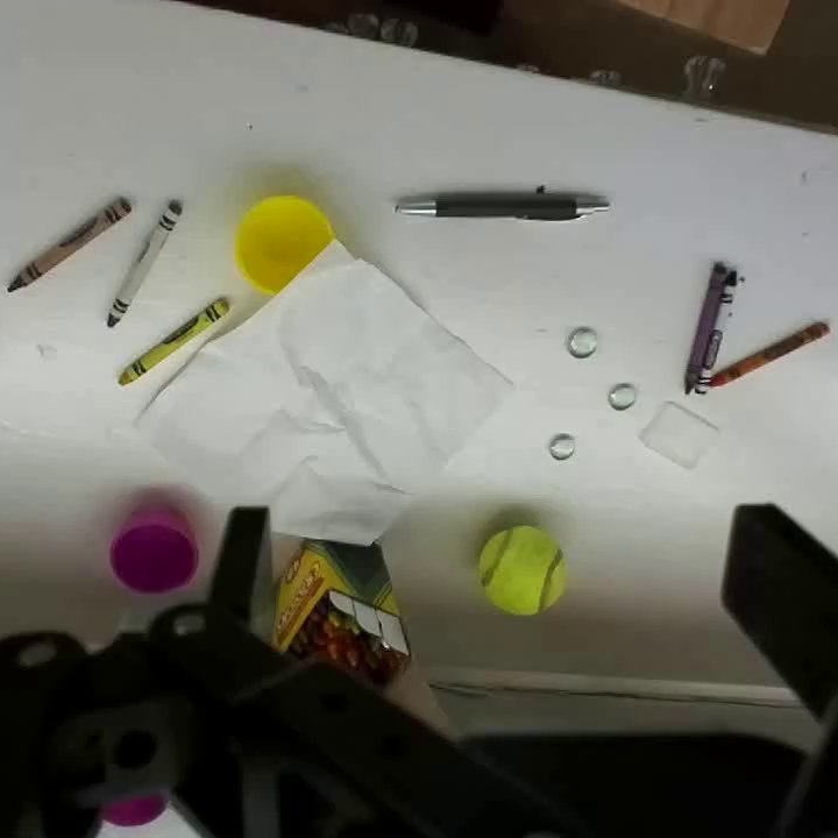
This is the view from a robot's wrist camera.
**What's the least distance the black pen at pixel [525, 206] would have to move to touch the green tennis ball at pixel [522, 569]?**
8.8 inches

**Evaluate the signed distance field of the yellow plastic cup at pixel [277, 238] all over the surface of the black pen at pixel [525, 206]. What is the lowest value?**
1.9 inches

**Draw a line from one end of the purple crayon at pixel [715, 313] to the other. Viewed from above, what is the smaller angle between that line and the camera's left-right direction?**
83°

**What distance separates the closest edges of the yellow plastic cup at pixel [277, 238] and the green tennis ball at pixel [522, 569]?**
9.8 inches

